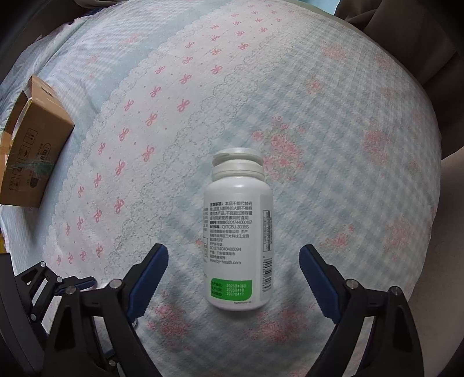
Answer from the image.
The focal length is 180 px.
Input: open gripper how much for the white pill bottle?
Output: 0.044 m.
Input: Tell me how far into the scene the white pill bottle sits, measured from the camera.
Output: 0.105 m.
